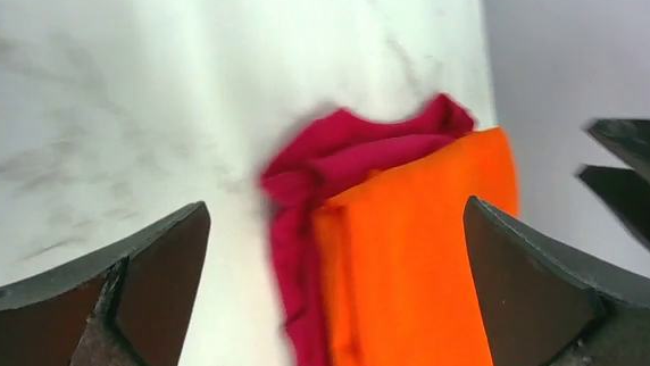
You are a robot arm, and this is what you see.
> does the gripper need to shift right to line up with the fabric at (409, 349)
yes
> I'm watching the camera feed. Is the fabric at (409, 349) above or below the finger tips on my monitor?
below
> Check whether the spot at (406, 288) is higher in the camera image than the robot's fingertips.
no
